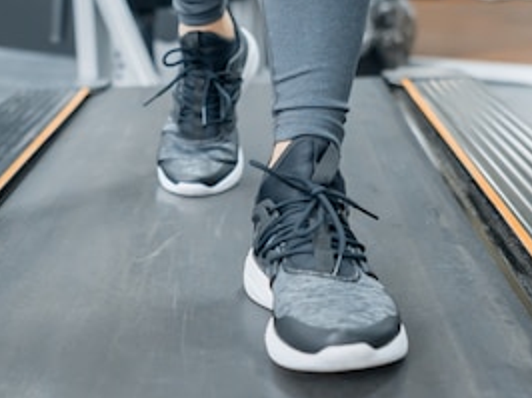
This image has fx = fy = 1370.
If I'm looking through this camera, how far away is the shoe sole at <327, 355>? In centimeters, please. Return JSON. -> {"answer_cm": 93.2}
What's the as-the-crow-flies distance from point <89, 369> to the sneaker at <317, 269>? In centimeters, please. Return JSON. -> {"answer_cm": 17.9}
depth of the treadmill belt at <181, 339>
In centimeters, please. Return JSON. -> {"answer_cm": 101.8}
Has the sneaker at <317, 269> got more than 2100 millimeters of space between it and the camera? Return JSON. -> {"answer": false}
